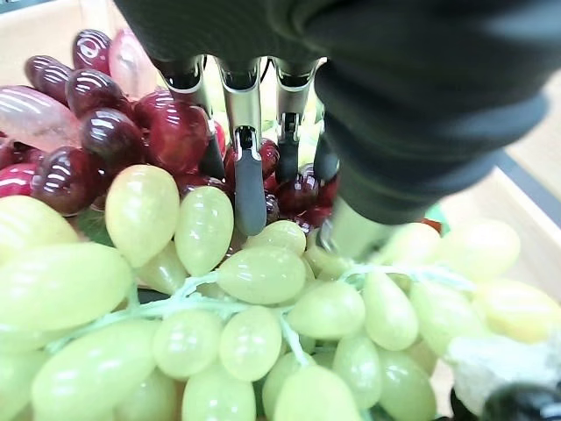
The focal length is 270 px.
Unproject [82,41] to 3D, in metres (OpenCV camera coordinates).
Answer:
(-0.106, -0.096, 0.143)

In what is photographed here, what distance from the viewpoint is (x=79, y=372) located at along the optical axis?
81 millimetres

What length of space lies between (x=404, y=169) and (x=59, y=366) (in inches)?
4.30

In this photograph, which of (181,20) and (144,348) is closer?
(181,20)

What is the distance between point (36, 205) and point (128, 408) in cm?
7.4

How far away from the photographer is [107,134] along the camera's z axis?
0.338 ft

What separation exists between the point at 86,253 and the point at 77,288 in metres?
0.01

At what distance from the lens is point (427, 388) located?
0.10 m

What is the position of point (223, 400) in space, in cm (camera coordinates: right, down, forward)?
(-1.9, 5.4, 8.5)

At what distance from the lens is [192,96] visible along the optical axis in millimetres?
110

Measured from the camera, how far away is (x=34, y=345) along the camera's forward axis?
84mm

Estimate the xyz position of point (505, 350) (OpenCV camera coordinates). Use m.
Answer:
(0.067, 0.038, 0.084)

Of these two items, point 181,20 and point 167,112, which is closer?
point 181,20

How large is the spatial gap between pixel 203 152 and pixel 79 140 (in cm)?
4.9

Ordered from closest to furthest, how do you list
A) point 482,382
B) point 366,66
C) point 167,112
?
point 366,66
point 482,382
point 167,112

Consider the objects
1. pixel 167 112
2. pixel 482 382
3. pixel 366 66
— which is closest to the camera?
pixel 366 66

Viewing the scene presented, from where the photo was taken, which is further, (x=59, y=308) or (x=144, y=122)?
(x=144, y=122)

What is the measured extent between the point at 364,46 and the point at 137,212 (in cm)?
8.2

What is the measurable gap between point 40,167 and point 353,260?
0.12 metres

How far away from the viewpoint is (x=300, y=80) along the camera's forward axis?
0.370 ft

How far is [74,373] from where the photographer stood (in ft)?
0.27

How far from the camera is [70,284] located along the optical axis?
0.276 feet

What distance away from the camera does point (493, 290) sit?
4.35 inches
